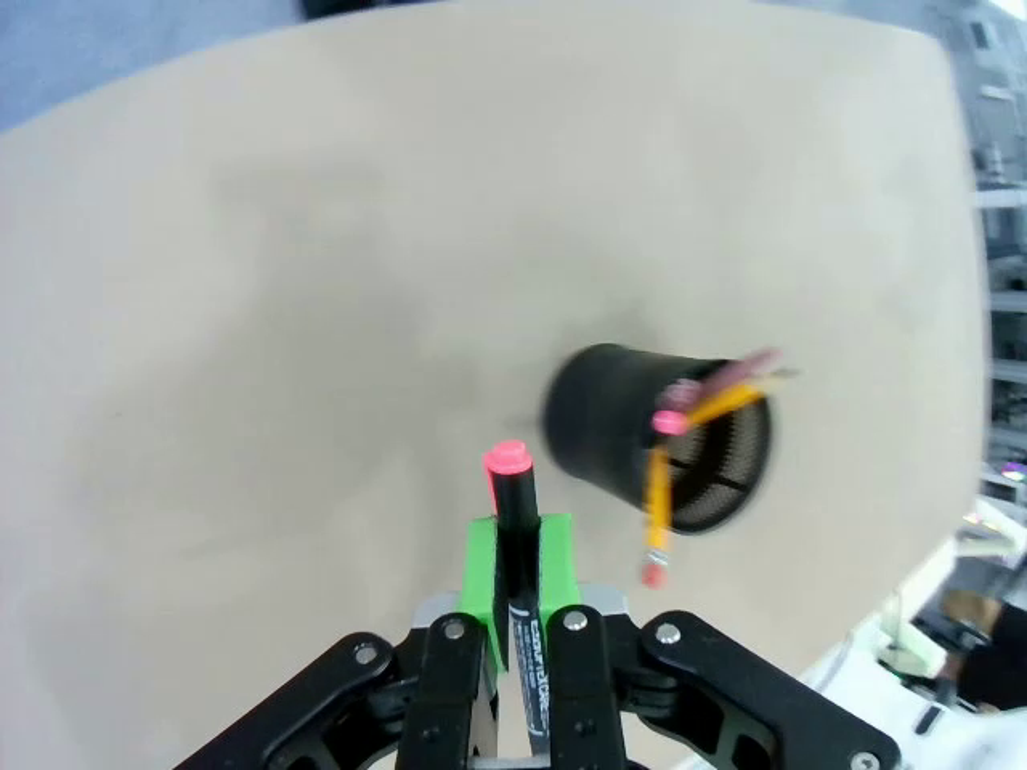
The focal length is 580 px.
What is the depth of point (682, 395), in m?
0.228
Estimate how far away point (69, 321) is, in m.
0.225
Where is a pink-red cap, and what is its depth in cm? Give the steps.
Location: (507, 459)
Edge pixels: (483, 457), (531, 457)
Size in pixels = 531 - 483 = 48 px
Actual size ≈ 1.2 cm
Depth = focal length × actual size / size in pixels = 580 × 1.2 / 48 = 14.5 cm
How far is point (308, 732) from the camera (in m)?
0.087
